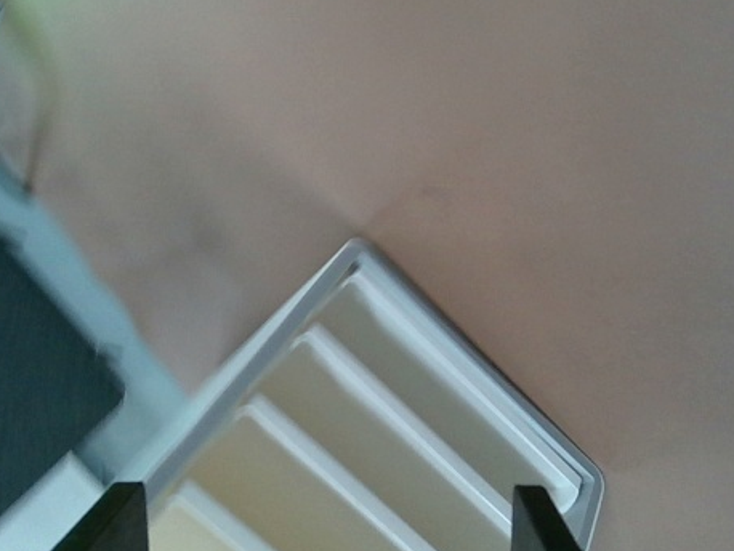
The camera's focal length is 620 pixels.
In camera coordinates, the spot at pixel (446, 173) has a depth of 40.3 cm.
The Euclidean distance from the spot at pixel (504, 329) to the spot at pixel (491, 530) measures 15.4 cm.
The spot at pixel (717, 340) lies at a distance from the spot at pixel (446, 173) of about 19.5 cm.
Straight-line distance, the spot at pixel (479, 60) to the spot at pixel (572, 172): 8.3 cm.
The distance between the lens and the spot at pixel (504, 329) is 46.1 cm.
